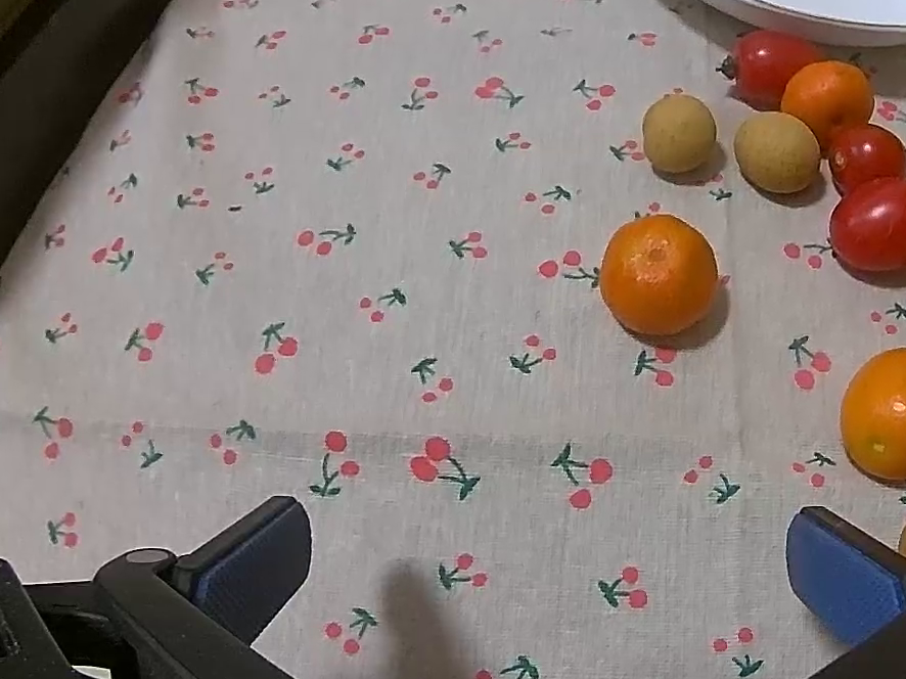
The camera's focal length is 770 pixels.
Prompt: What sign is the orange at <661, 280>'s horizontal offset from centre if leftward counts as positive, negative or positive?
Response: negative

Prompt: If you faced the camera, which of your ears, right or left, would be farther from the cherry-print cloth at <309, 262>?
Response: left

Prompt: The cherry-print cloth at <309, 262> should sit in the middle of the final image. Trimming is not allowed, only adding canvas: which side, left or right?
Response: left

